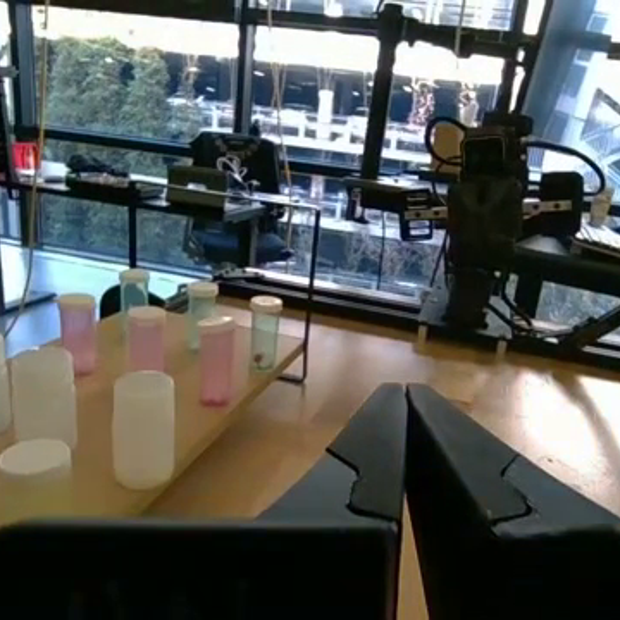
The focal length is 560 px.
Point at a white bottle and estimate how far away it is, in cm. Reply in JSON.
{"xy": [140, 390], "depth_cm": 31.0}
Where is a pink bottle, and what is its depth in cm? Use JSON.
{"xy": [217, 328], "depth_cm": 39.9}
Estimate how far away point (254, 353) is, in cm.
49.1
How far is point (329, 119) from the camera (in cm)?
327.1
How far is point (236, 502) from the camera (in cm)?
38.7
